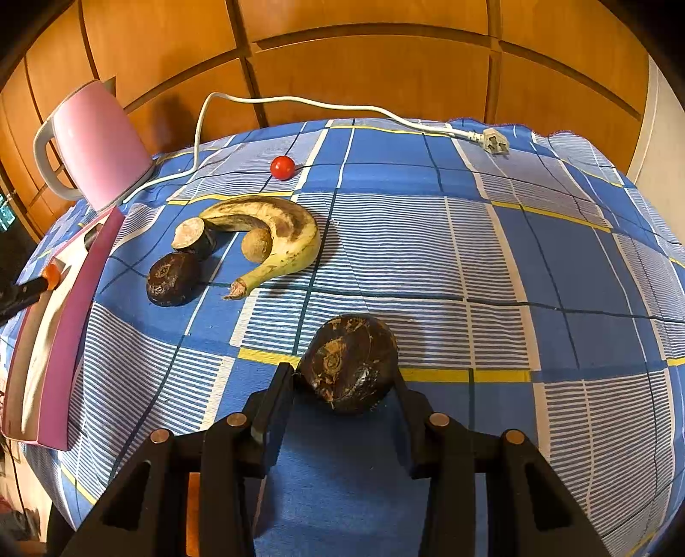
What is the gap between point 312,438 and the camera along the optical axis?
0.109 m

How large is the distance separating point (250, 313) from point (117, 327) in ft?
0.351

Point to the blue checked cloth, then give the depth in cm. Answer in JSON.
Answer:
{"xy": [428, 256], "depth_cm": 16.6}

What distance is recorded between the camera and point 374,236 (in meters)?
0.182

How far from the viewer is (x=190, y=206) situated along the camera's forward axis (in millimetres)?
243

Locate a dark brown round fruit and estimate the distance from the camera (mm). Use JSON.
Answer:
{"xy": [349, 362], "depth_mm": 101}

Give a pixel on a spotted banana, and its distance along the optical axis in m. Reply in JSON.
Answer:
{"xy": [278, 233], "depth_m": 0.163}

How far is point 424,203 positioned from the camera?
0.651 feet

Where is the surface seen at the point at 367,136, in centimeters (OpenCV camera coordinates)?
(3.9, -20.3, 28.2)

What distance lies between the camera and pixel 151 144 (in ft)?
1.313

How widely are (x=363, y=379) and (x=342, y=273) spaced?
83 millimetres

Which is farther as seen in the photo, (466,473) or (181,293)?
(181,293)

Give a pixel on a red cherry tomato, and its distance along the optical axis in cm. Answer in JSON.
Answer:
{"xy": [282, 167], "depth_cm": 23.5}

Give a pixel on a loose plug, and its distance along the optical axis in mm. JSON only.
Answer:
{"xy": [494, 142], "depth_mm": 238}

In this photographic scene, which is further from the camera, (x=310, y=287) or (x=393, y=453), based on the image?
(x=310, y=287)

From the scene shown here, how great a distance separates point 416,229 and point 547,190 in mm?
184

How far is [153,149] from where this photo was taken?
0.412m

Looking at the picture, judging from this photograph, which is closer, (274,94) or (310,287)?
(310,287)

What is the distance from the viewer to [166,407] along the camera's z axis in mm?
120

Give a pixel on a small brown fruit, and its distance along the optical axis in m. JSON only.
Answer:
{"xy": [256, 244], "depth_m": 0.168}

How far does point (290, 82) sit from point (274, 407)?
450 millimetres

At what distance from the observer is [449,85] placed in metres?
0.275

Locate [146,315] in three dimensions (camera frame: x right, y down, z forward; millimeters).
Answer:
(-144, 13, 162)
